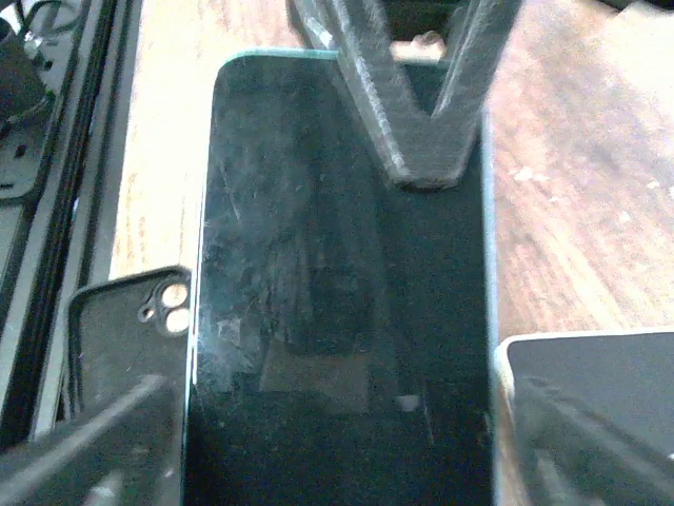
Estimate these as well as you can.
> If I'm looking through this camera, how far away is pixel 246,377? Measure in centimetres. Reply in plain English.
Roughly 9 centimeters from the viewpoint.
> Find the depth of pixel 499,179. Measure in centimetres. Reply in plain English.
Roughly 35 centimeters from the viewpoint.
> Is pixel 53,221 or pixel 454,380 the nearer one? Reply in plain English.
Looks like pixel 454,380.
> How far off is pixel 96,414 from whoever took this picture? Measure in centimetres. Reply in plain English.
I'd say 7 centimeters.
> please estimate depth for pixel 163,417
Measure in centimetres. Reply in plain English.
Pixel 163,417 sits about 8 centimeters away.
